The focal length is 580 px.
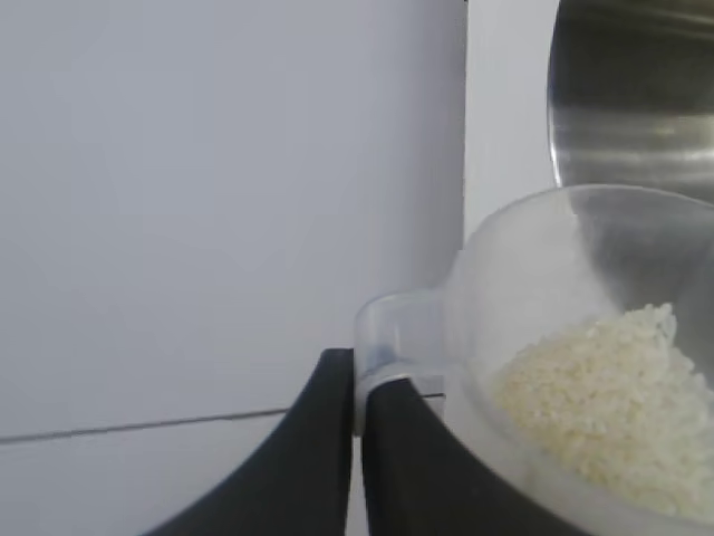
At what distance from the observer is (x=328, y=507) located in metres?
0.066

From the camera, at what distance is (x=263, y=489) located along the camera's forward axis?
0.231 feet

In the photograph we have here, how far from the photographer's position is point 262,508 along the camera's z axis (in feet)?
0.215

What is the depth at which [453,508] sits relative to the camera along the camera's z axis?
65 mm

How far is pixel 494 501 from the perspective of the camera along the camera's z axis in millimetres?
67

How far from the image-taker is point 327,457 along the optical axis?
79mm

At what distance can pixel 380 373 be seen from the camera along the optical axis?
4.13 inches

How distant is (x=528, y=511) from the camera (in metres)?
0.065

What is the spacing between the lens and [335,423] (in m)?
0.089
